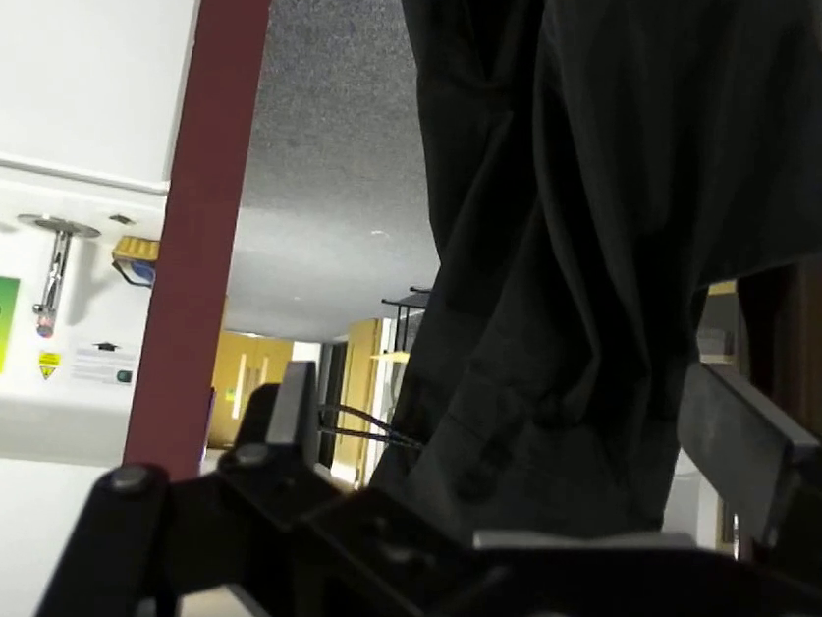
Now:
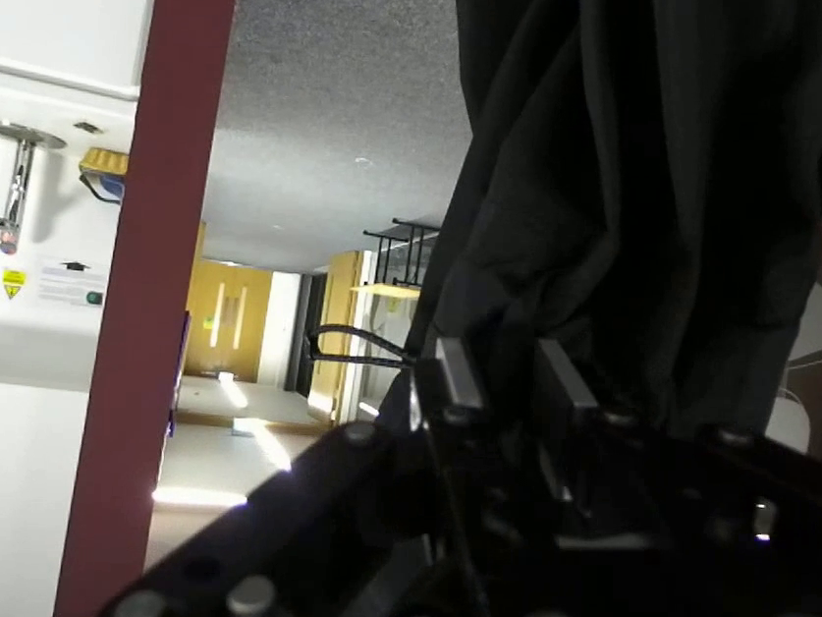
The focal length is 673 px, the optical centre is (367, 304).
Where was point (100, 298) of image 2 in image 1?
[130, 376]
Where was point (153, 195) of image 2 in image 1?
[182, 279]
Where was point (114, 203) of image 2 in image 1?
[145, 287]
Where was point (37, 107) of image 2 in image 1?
[75, 203]
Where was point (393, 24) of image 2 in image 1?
[402, 109]
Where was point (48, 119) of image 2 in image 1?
[85, 213]
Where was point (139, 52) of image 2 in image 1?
[169, 150]
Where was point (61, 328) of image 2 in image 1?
[92, 406]
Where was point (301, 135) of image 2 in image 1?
[318, 211]
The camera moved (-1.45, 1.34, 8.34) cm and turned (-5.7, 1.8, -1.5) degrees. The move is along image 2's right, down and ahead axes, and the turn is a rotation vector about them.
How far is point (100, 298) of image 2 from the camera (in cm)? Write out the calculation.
Same point in image 1: (130, 376)
Lens distortion: small
Without the rotation = (130, 376) rotated by (5.7, -1.8, 1.5) degrees = (106, 303)
Shift in x = 106 - 100 = 6 px, too small to triangulate
Depth by eye ≈ 195.2 cm
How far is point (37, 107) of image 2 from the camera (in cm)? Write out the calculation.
Same point in image 1: (75, 203)
Lens distortion: small
Without the rotation = (75, 203) rotated by (5.7, -1.8, 1.5) degrees = (47, 123)
Shift in y = 123 - 107 = 16 px
Pixels from centre = 123 - 304 = -181 px
Depth = (focal length × move down - pixels from centre × move ahead) / shift = (673 × 1.34 - (-181) × 8.34) / 16 = (901.82 - (-1509.54)) / 16 = 2411.36 / 16 = 150.7 cm
